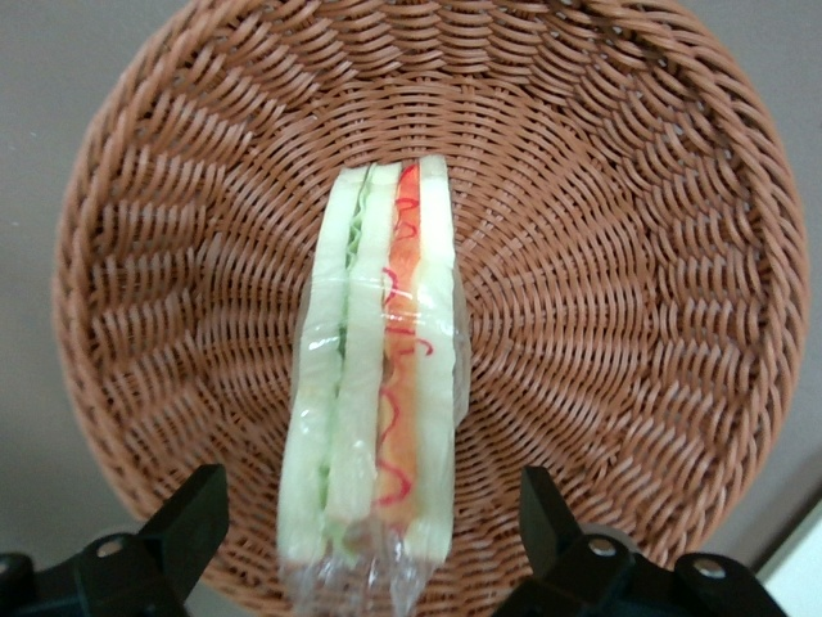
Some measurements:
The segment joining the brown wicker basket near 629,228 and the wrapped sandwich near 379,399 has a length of 15.2 centimeters.
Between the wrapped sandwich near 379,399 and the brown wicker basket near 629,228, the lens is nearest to the wrapped sandwich.
